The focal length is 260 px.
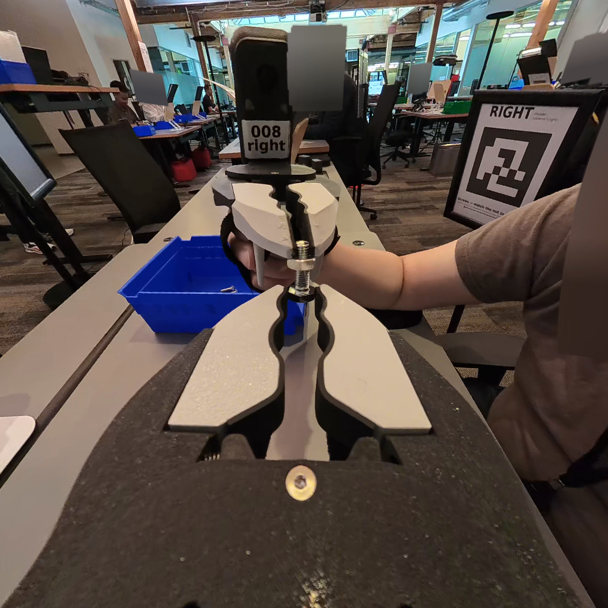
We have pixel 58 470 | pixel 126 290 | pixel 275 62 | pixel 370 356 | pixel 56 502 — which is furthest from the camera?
pixel 126 290

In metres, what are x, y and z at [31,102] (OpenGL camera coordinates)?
(-1.692, 1.253, -1.585)

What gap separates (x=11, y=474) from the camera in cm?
30.3

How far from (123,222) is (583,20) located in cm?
789.3

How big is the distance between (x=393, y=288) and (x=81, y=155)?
1.353m

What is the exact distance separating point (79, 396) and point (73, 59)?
775.8 cm

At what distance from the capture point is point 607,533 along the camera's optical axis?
248mm

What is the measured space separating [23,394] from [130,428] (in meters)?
0.509

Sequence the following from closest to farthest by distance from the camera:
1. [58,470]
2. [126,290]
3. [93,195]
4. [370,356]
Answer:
[370,356] < [58,470] < [126,290] < [93,195]

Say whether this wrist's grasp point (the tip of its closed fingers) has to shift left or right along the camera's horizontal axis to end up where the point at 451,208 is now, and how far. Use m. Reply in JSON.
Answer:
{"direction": "right", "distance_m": 0.449}

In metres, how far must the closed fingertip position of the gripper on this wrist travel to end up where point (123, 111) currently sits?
4.922

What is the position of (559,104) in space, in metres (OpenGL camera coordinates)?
(0.485, 0.379, -0.485)

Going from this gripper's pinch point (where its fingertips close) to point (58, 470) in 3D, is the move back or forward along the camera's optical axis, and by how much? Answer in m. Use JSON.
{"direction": "forward", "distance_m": 0.156}

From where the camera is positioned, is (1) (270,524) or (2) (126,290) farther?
(2) (126,290)

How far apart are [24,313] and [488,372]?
256.0 cm

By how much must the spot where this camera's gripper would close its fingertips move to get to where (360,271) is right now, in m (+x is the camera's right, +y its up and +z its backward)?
(0.086, 0.042, -0.242)

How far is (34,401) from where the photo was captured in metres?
0.374

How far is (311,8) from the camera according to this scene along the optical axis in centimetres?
490.0

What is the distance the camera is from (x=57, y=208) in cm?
348.3

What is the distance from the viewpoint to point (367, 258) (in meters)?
0.394

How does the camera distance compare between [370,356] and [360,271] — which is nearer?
[370,356]

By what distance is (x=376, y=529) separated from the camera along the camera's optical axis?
44mm

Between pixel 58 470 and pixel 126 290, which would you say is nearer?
pixel 58 470

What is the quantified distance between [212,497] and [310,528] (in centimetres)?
1.8

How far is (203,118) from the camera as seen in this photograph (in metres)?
4.820

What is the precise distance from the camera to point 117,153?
47.30 inches

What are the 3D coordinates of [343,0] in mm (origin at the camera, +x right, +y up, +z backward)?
(763, 5824, -4899)
